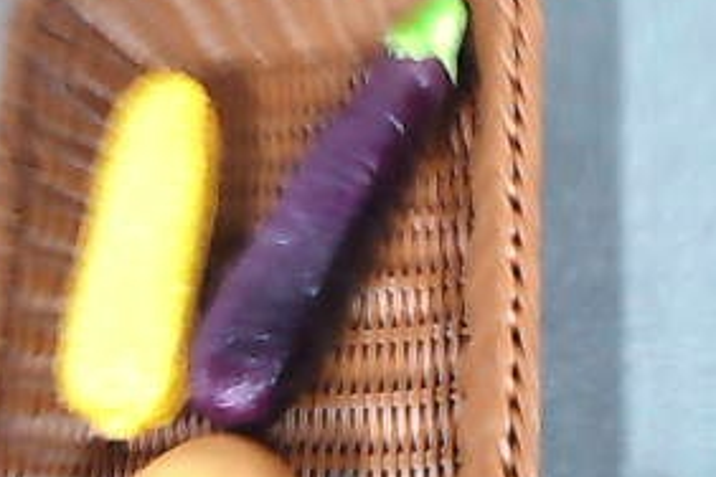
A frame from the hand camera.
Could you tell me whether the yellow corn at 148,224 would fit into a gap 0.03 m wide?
no
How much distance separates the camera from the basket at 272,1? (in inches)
approximately 16.4 in
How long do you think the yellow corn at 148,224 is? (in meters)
approximately 0.131 m
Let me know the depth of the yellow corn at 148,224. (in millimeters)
approximately 387 mm
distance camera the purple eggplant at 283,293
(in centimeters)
approximately 37.0 cm
